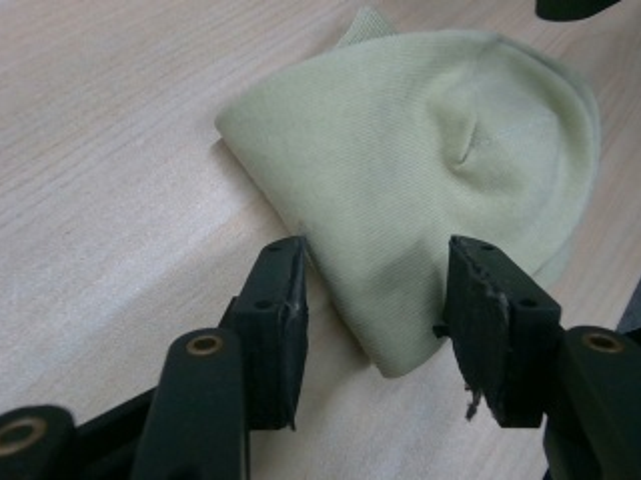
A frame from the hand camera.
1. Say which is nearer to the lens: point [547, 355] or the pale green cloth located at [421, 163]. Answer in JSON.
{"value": "point [547, 355]"}
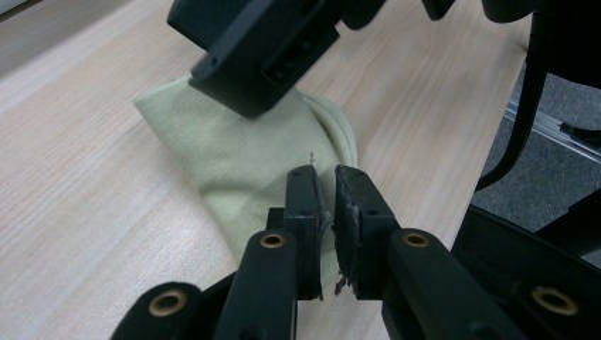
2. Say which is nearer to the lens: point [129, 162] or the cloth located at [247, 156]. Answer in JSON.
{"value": "cloth located at [247, 156]"}
